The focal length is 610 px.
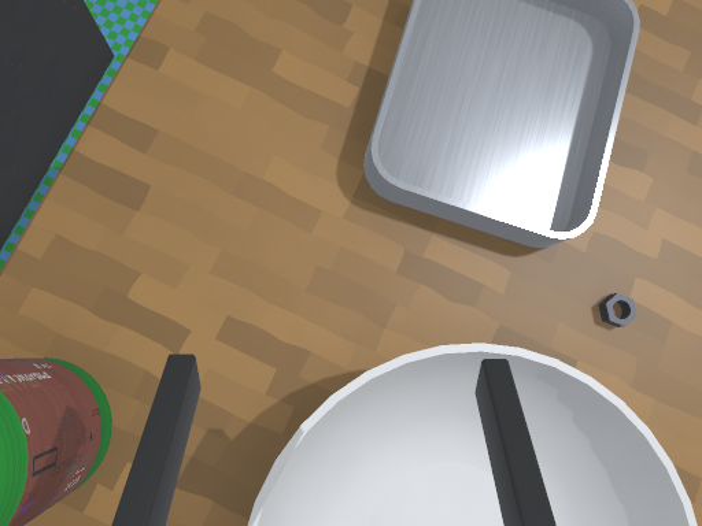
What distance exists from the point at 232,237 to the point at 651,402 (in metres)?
0.195

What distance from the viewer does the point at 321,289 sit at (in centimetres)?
25.6

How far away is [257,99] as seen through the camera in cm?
26.4

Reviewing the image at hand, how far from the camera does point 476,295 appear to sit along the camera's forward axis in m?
0.263

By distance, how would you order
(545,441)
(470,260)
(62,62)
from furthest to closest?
(62,62) > (470,260) > (545,441)

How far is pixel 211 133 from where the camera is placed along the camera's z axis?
0.260m

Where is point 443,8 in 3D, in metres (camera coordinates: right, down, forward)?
(0.042, -0.116, 0.278)

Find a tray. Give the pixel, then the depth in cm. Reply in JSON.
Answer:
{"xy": [505, 113], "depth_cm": 27.4}

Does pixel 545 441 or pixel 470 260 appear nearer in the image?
pixel 545 441

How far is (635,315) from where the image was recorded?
0.864 ft

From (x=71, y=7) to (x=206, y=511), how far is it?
723 millimetres

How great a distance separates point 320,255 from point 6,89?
0.623 metres

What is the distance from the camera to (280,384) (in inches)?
9.78

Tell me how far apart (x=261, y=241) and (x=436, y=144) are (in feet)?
0.288

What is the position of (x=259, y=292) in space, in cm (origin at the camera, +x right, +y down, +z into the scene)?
(-3.8, 1.2, 25.3)

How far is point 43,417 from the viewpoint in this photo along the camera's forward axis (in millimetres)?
175

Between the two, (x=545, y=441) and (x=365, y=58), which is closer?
(x=545, y=441)

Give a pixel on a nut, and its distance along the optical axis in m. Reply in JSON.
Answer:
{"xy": [625, 308], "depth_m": 0.267}

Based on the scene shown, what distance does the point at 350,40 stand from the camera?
0.273 meters
